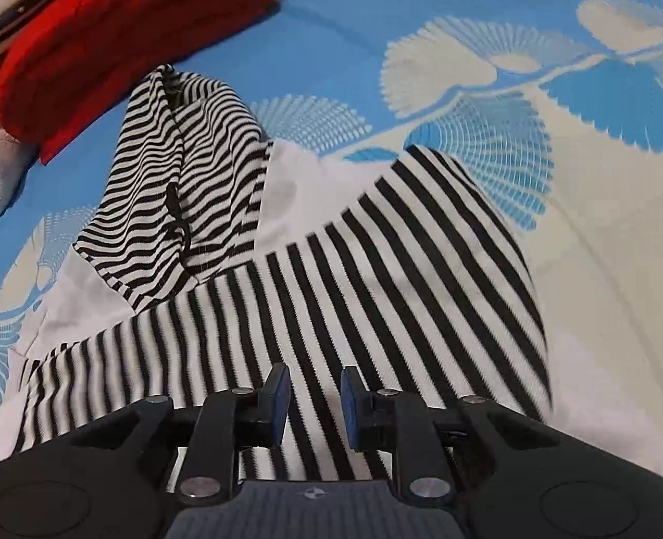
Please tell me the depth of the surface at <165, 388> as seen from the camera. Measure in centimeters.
23.7 cm.
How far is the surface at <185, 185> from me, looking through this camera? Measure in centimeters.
34.7 cm.
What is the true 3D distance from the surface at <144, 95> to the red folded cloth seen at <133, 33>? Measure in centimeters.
20.8 cm.
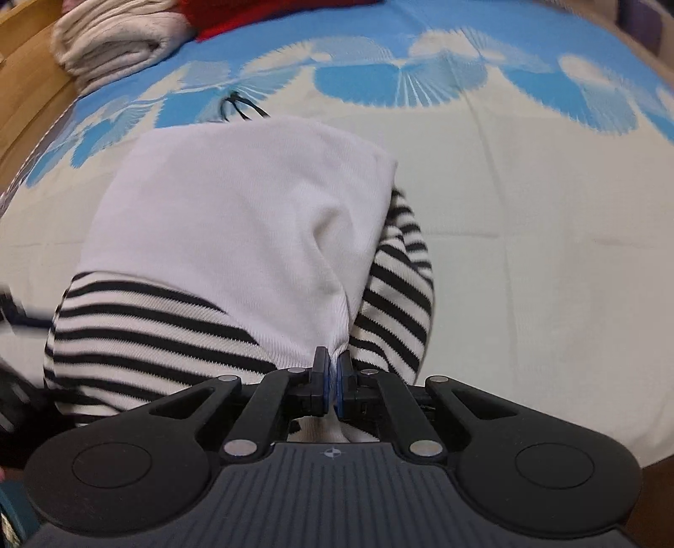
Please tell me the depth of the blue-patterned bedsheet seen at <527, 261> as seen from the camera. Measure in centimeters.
20.8 cm.
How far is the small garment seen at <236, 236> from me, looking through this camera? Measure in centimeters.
16.9 cm.
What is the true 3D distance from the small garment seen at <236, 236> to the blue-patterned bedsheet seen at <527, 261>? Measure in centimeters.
20.5 cm.
